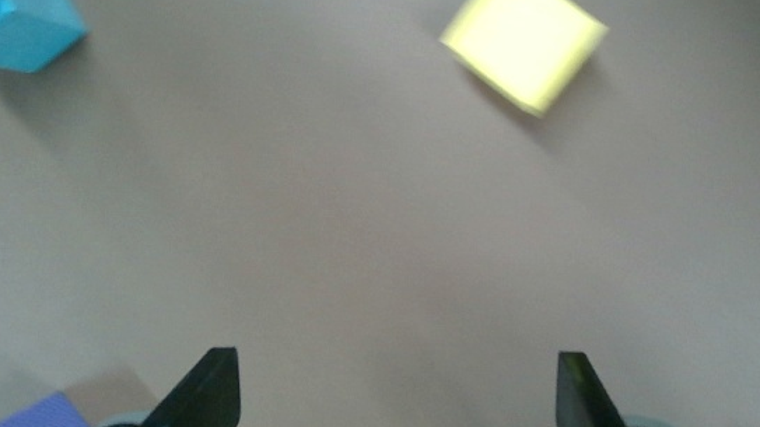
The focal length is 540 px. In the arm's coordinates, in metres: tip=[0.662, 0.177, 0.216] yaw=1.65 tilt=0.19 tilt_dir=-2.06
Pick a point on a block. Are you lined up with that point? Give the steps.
Block: at (517, 31)
Where the gripper would land: (472, 246)
Offset right in the picture: about 0.034 m
Offset up in the picture: about 0.134 m
Picture right, in the arm's axes = (cos(yaw), sin(yaw)) = (cos(1.65), sin(1.65)) = (-0.079, 0.997)
Picture up, in the arm's axes = (-sin(yaw), cos(yaw)) = (-0.997, -0.079)
Move = offset right * picture right + offset up * picture up = 0.034 * (-0.079, 0.997) + 0.134 * (-0.997, -0.079) = (-0.136, 0.023) m
New position = tip + move = (0.662, 0.177) + (-0.136, 0.023) = (0.526, 0.200) m
Distance to move = sqrt((-0.136)^2 + 0.023^2) = 0.138 m
Lined up (within 0.02 m)? 0.138 >= 0.02, so no
